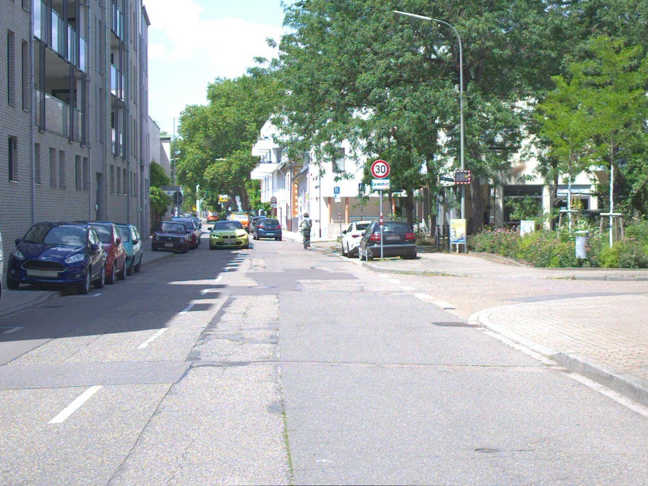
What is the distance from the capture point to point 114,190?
2359 inches

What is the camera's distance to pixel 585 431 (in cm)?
1012

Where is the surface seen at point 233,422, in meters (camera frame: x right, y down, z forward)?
(-0.67, 1.31, 10.25)

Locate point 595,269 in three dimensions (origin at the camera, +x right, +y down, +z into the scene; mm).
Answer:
(7242, 697, 37043)

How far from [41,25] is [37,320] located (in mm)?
21204

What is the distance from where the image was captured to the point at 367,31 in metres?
53.5

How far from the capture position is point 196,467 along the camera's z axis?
27.5ft

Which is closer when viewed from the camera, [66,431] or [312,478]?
[312,478]

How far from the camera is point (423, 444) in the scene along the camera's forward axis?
9429 millimetres

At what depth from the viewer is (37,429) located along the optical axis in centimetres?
1019

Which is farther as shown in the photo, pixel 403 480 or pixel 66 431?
pixel 66 431

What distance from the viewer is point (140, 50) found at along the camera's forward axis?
6905cm

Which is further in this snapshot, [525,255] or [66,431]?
[525,255]

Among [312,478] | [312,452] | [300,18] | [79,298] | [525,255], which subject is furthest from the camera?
[300,18]

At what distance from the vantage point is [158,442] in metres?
9.37

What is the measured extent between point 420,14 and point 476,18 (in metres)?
2.72

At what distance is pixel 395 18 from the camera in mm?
54241

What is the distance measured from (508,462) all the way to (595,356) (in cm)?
602

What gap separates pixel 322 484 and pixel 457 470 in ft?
3.15

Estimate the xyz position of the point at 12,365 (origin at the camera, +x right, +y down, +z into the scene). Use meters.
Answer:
(-3.34, 1.30, 14.87)

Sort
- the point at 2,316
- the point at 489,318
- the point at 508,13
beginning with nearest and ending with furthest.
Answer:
1. the point at 2,316
2. the point at 489,318
3. the point at 508,13

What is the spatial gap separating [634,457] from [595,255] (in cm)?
2880

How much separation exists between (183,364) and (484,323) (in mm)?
7425
